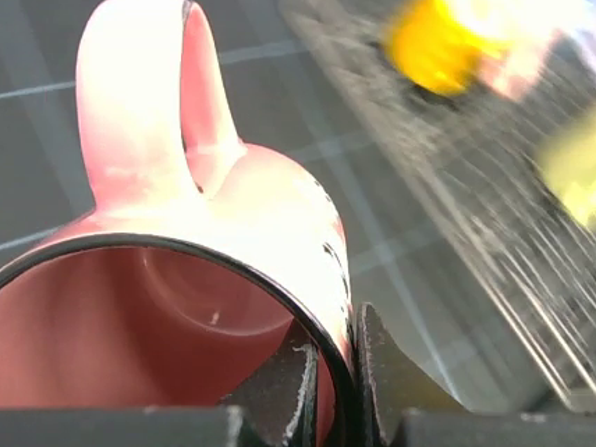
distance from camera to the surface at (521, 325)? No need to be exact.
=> Approx. 51 centimetres.
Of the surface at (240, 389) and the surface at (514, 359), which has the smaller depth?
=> The surface at (240, 389).
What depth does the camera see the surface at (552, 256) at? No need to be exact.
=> Approx. 55 centimetres.
